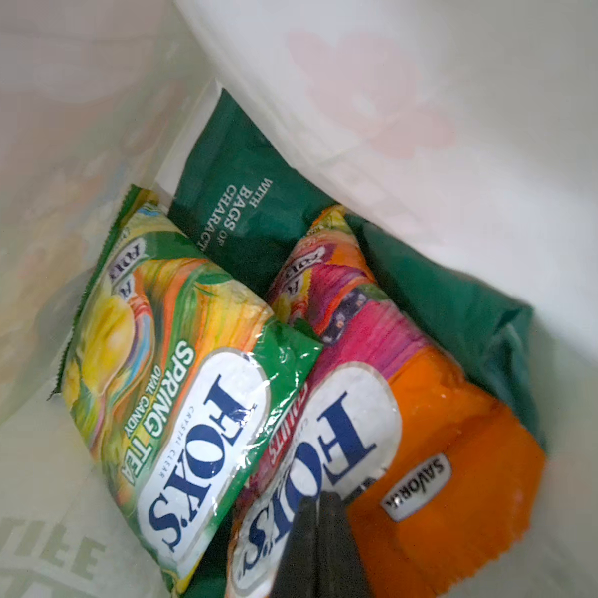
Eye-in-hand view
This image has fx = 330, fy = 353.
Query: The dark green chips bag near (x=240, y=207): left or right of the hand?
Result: Left.
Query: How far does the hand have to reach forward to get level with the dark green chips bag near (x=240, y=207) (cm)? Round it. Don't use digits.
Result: Twelve centimetres.
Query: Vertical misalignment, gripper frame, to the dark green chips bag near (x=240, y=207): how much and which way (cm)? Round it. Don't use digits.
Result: Up: six centimetres.
